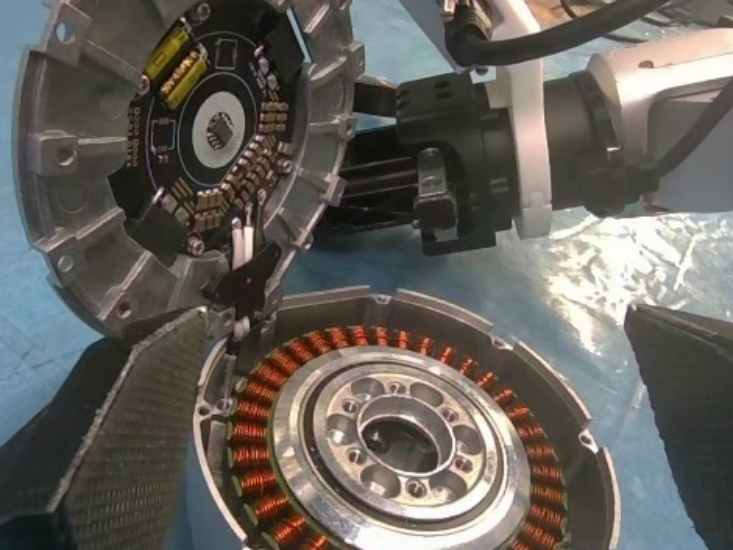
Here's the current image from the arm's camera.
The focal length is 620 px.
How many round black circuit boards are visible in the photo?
There is one round black circuit board.

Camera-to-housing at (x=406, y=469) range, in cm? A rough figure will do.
about 14 centimetres

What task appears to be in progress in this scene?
Assembling or disassembling an electric motor.

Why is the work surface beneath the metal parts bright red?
It is blue, not red.

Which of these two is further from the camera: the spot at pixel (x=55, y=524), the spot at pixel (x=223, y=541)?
the spot at pixel (x=223, y=541)

